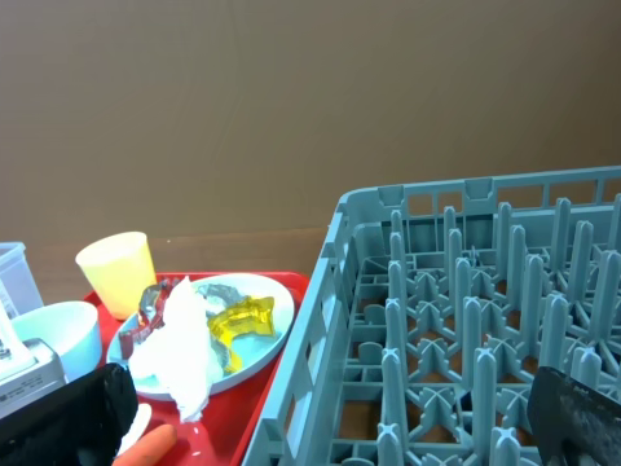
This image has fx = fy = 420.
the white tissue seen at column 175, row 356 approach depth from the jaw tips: 8 inches
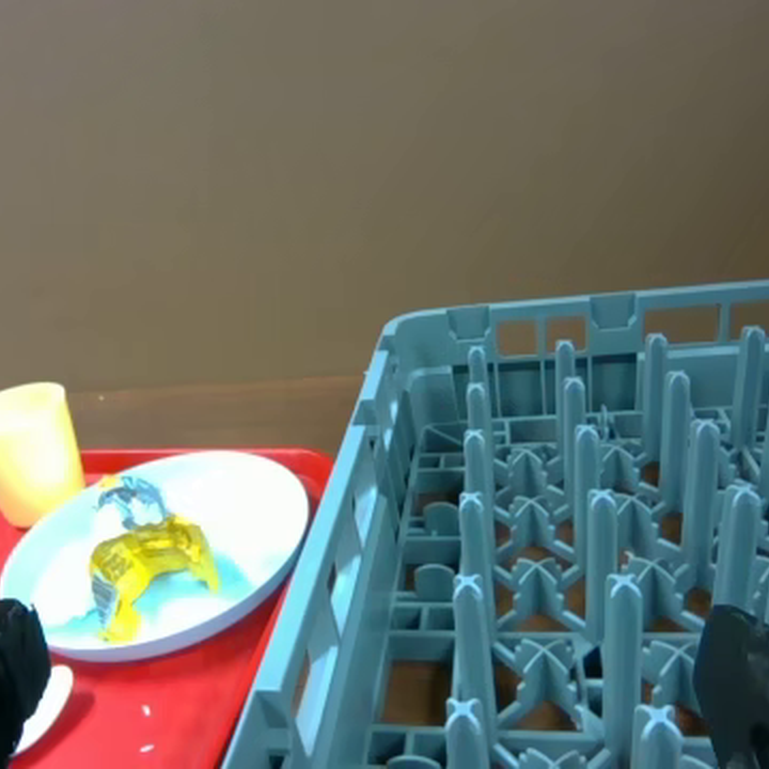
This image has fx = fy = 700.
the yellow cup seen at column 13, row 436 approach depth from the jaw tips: 12 inches
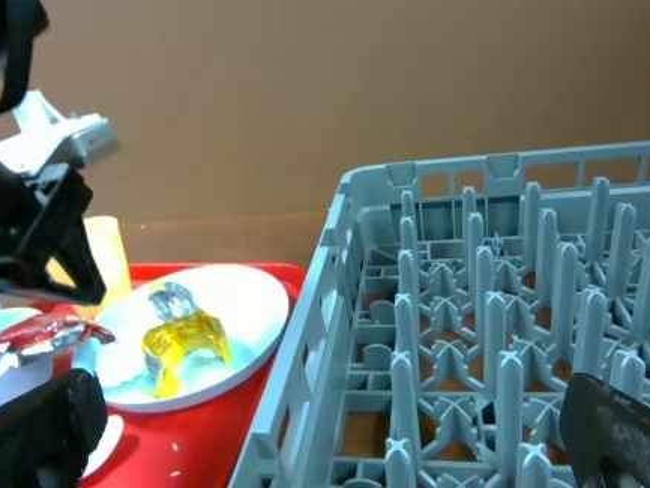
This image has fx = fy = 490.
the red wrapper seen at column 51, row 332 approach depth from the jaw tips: 9 inches
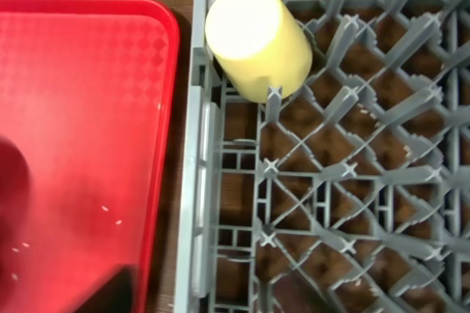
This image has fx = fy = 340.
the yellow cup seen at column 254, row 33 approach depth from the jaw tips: 7 inches
